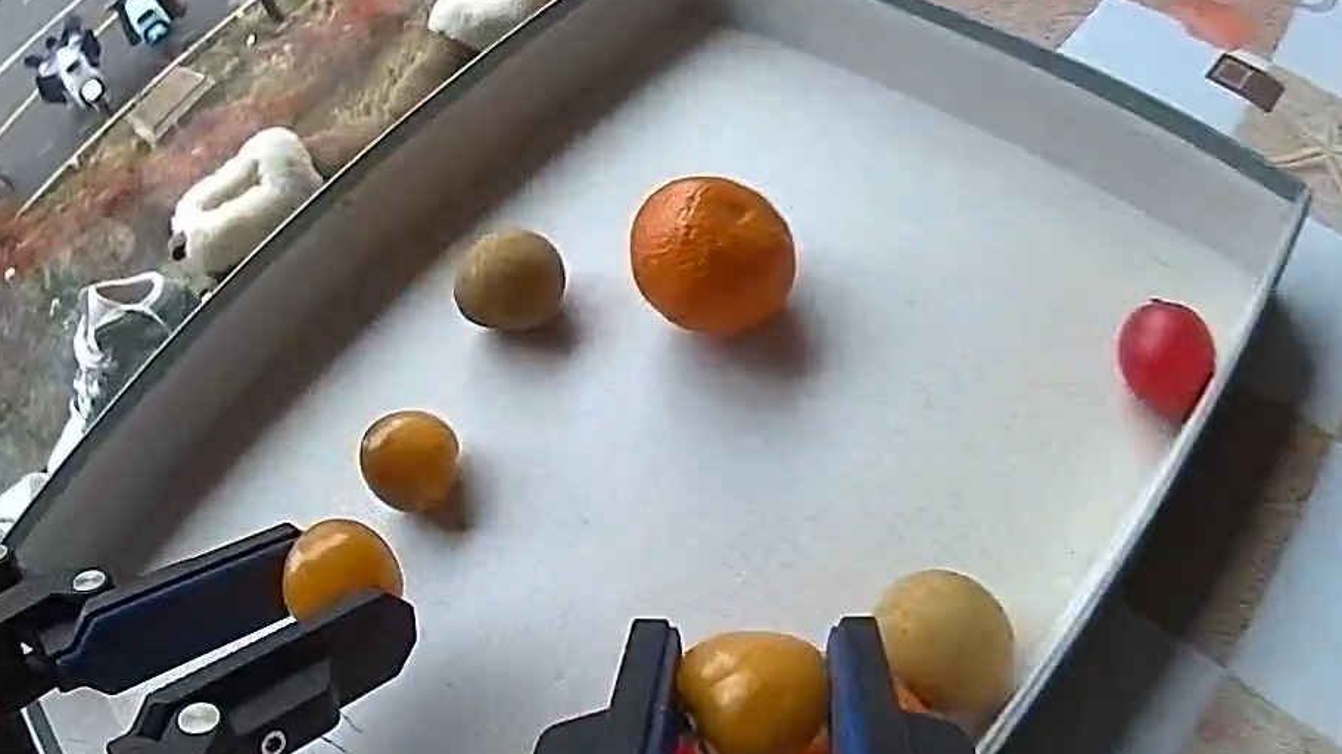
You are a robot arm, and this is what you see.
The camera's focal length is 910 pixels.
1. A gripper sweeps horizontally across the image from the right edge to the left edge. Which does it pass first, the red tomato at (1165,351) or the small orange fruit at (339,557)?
The red tomato
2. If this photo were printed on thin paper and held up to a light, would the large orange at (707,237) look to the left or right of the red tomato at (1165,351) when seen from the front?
Left
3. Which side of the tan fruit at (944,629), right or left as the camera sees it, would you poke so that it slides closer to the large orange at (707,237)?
Right
